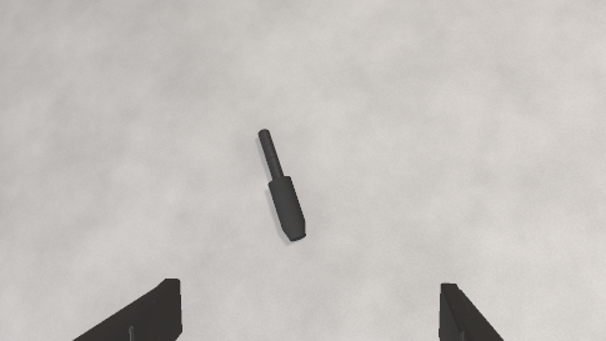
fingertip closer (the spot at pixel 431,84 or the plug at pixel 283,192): the plug at pixel 283,192
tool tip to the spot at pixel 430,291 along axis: 0.080 metres
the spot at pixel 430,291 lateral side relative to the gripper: right
